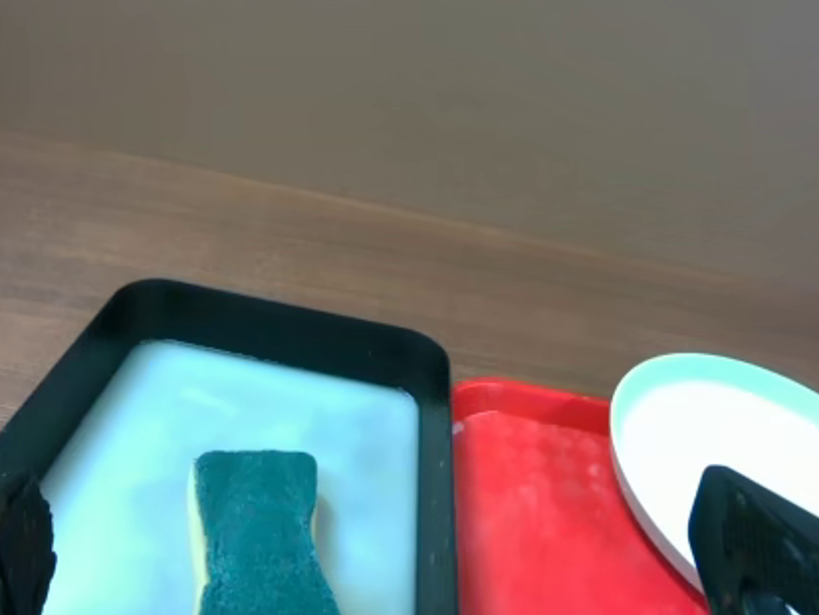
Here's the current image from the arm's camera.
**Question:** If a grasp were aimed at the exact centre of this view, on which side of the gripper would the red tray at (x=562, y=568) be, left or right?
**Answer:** right

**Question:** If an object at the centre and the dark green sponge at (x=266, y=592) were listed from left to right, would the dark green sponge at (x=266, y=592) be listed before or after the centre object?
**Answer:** before

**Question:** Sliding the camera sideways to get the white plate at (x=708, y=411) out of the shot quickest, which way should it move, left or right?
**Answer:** left

